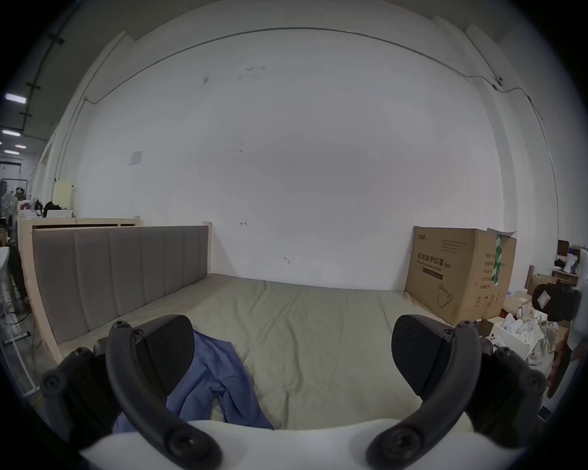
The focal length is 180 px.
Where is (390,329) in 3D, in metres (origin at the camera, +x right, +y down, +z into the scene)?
(0.420, 0.414, 0.637)

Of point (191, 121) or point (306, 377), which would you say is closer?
point (306, 377)

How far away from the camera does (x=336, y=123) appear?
1153 mm

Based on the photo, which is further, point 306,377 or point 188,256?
point 188,256

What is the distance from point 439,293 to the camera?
0.765m

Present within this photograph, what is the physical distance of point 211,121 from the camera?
3.953 feet

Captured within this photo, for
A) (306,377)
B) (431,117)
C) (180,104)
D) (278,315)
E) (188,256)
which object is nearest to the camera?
(306,377)

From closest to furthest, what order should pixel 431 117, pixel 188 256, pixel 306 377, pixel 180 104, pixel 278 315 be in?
1. pixel 306 377
2. pixel 278 315
3. pixel 188 256
4. pixel 431 117
5. pixel 180 104

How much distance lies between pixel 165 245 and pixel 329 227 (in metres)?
0.999

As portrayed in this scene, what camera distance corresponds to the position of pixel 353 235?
118.5cm

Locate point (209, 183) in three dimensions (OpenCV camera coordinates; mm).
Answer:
(-644, -397, 1233)

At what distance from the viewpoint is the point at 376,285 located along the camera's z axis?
118.5cm

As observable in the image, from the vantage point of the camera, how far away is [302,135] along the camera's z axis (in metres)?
1.177

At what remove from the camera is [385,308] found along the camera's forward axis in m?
0.850

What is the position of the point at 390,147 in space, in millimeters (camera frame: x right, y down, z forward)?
(740, -670, 1128)

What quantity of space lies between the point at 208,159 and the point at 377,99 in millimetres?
1486

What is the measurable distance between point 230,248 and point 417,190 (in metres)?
1.475

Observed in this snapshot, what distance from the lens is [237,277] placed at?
3.960 feet

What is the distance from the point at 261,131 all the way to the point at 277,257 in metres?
0.957

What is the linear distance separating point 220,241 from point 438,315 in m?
1.511

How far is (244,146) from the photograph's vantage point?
47.50 inches

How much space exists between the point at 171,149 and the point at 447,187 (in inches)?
95.10
